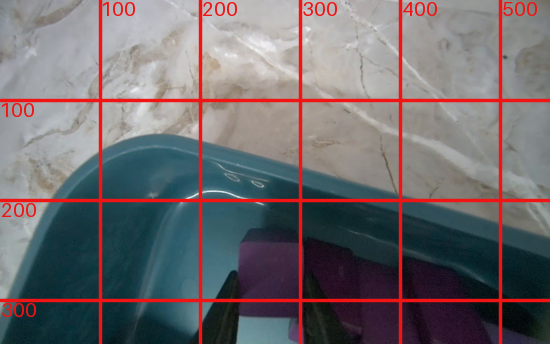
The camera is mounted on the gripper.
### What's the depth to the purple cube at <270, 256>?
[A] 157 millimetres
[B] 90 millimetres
B

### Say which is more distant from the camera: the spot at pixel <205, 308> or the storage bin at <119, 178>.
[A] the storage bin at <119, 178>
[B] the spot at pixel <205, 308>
B

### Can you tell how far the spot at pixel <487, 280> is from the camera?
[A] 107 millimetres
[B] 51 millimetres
A

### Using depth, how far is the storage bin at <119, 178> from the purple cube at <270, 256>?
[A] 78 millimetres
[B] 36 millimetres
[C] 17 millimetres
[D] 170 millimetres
A

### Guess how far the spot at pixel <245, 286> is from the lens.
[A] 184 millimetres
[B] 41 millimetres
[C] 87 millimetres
C

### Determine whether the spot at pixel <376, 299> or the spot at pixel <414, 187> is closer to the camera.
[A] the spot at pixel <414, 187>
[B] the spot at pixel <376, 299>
B

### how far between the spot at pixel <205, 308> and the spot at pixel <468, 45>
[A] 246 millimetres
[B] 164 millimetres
A

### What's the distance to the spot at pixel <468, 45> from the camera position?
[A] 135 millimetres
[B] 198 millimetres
A

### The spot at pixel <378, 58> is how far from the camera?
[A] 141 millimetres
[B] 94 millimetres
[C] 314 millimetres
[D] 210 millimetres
A

